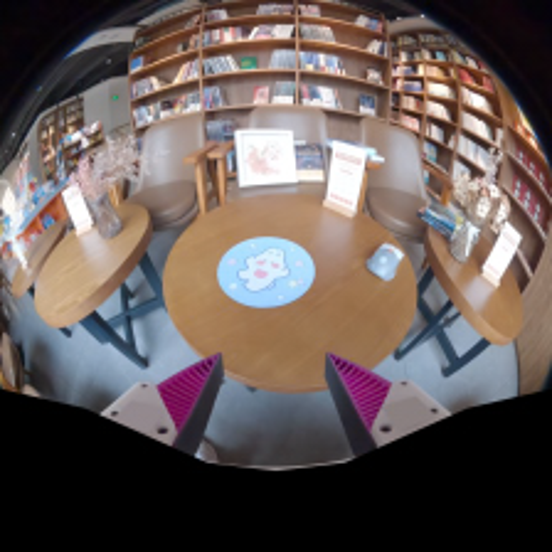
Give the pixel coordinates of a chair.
(x=296, y=124)

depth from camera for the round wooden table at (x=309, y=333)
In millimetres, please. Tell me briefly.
Roughly 349 millimeters.

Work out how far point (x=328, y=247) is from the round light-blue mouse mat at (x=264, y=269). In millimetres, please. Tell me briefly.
Roughly 170 millimeters.

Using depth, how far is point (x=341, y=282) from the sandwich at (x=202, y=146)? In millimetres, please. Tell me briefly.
I can't spot any sandwich.

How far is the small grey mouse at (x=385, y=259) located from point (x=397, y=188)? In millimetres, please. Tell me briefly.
Around 942 millimeters, point to point.

